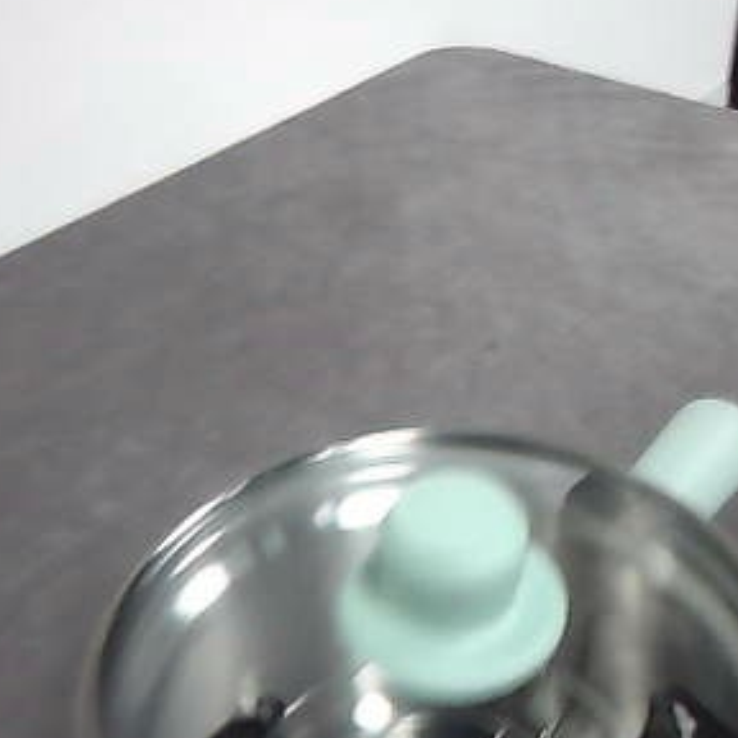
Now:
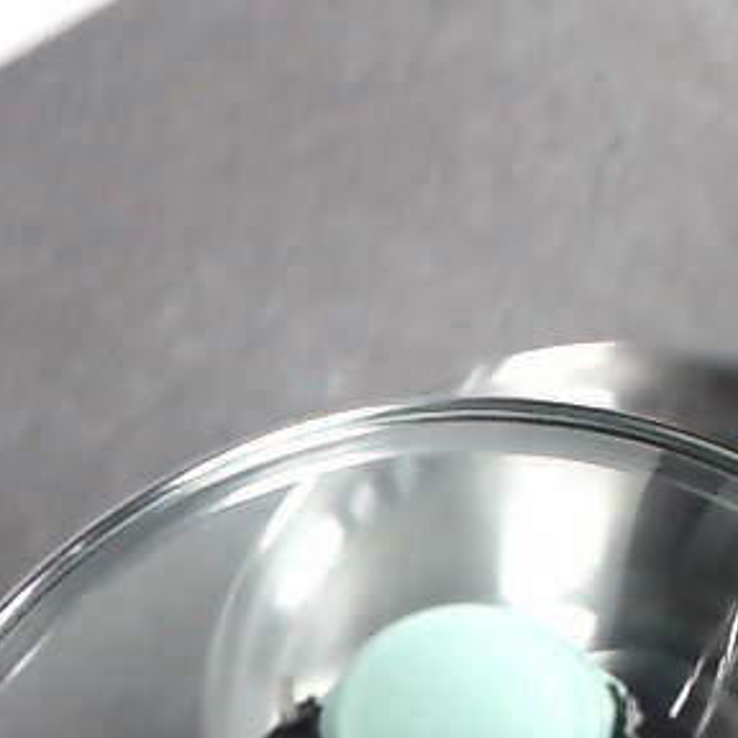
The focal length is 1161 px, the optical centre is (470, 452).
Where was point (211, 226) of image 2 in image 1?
[136, 407]
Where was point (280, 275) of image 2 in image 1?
[194, 447]
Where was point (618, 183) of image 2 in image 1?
[491, 376]
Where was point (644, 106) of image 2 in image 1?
[516, 316]
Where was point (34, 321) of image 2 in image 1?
out of view
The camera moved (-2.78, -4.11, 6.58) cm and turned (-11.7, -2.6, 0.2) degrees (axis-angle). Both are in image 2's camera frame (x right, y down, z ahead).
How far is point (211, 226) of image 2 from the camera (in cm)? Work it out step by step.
In image 1: (136, 407)
Lens distortion: small
Corrected for the turn = (136, 407) rotated by (11.7, 2.6, -0.2) degrees = (183, 167)
Shift in y = 167 - 226 = -59 px
Pixels from centre = 167 - 452 = -285 px
Depth = (focal length * move down - pixels from centre * move ahead) / shift = (1161 * (-4.11) - (-285) * 6.58) / (-59) = (-4771.71 - (-1875.3)) / (-59) = -2896.41 / (-59) = 49.1 cm
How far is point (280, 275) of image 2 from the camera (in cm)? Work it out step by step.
In image 1: (194, 447)
Lens distortion: small
Corrected for the turn = (194, 447) rotated by (11.7, 2.6, -0.2) degrees = (243, 208)
Shift in y = 208 - 275 = -67 px
Pixels from centre = 208 - 452 = -244 px
Depth = (focal length * move down - pixels from centre * move ahead) / shift = (1161 * (-4.11) - (-244) * 6.58) / (-67) = (-4771.71 - (-1605.52)) / (-67) = -3166.19 / (-67) = 47.3 cm
